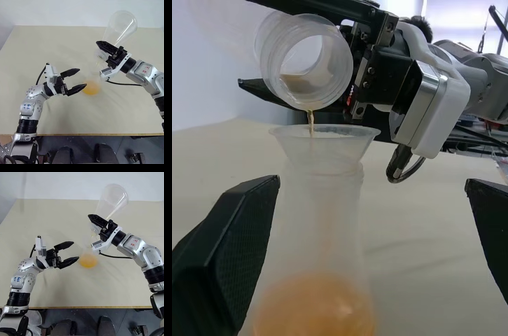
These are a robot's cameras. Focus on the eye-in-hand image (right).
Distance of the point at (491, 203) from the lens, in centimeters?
From where the picture was taken, the point at (491, 203) is about 8.2 cm away.

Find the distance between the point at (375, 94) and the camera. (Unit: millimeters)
Seen from the camera, the point at (375, 94) lies at a depth of 163 mm.

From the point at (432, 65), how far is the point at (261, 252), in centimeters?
The estimated distance from the point at (261, 252) to the point at (432, 65) is 13.9 cm.

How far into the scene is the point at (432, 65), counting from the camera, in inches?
Measured from the camera, the point at (432, 65) is 6.3 in away.

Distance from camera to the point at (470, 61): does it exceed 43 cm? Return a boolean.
false

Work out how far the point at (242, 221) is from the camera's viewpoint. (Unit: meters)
In this image, the depth of the point at (242, 221) is roughly 0.070 m.

